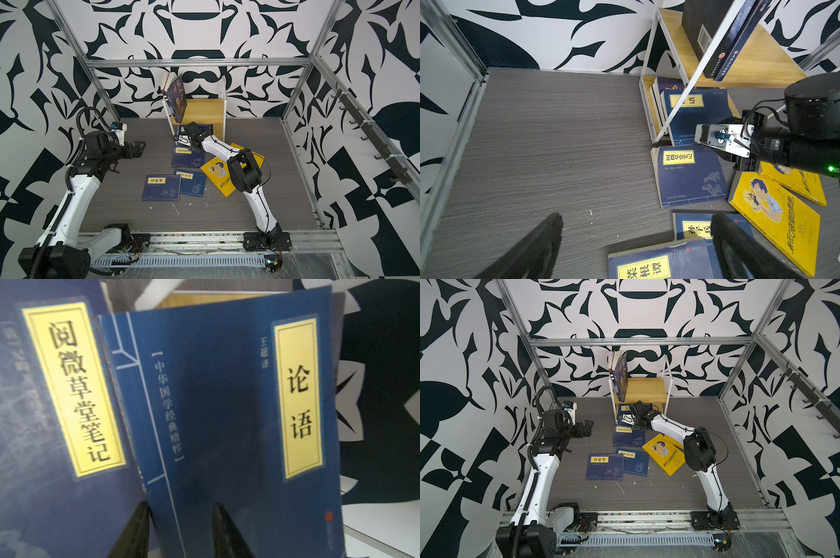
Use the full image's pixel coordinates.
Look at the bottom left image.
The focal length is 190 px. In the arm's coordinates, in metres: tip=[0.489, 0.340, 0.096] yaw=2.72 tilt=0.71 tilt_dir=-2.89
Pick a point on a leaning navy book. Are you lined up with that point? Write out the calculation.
Leaning navy book: pixel (219, 409)
Going straight down, the gripper lands at: (182, 512)
Offset right in the picture ~ 0.018 m
Offset up in the picture ~ 0.048 m
Picture right, in the arm's axes = (cos(yaw), sin(yaw)) = (cos(2.72), sin(2.72)) = (-0.912, 0.409)
Picture up, in the arm's axes = (-sin(yaw), cos(yaw)) = (-0.409, -0.912)
Move = offset right * picture right + offset up * picture up = 0.018 * (-0.912, 0.409) + 0.048 * (-0.409, -0.912) = (-0.036, -0.036) m
Target = tip + move = (0.489, 0.340) + (-0.036, -0.036) = (0.453, 0.304) m
Distance to move = sqrt((-0.036)**2 + (-0.036)**2) = 0.051 m
Lined up (within 0.02 m)? 0.051 >= 0.02, so no
